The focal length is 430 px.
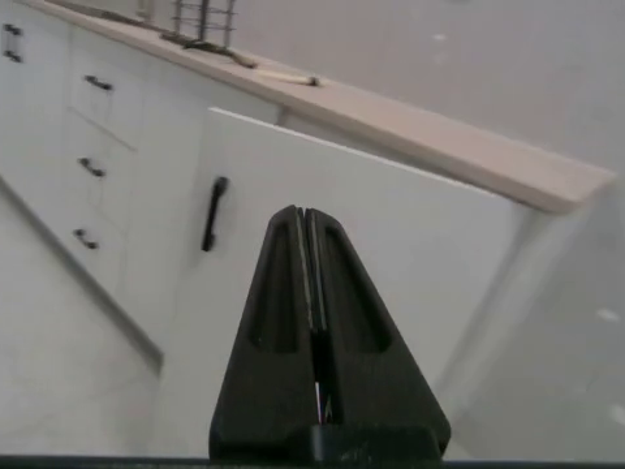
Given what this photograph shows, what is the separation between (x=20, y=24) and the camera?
47.90 inches

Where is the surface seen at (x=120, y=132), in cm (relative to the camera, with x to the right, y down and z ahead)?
(-44.5, -23.7, 94.4)

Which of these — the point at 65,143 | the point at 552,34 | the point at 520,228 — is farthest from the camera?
the point at 65,143

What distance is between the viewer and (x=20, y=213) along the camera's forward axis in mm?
1589

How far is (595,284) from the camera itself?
89.3 cm

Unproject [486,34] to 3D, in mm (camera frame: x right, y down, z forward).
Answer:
(357, -413, 905)

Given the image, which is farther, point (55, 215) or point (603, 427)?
point (55, 215)

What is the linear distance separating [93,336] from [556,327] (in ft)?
3.743

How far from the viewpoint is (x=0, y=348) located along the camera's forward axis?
0.987 meters

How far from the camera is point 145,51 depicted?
83.6 cm

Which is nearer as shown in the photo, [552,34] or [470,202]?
[470,202]

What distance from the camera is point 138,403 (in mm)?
978

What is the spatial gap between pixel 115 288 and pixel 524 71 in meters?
1.060

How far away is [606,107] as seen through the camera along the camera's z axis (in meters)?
0.809

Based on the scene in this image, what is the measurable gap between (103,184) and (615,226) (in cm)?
112.2

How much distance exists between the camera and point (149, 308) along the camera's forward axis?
3.155 ft

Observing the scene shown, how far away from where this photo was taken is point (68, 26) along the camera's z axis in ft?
3.400

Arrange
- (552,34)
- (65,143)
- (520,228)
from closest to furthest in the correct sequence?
(520,228) → (552,34) → (65,143)

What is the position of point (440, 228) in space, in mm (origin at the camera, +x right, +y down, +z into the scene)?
(142, -6, 488)

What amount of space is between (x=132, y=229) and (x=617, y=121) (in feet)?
3.278

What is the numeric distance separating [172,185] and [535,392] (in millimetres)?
909

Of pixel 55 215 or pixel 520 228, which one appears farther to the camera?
pixel 55 215

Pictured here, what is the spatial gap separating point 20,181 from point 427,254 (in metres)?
1.521
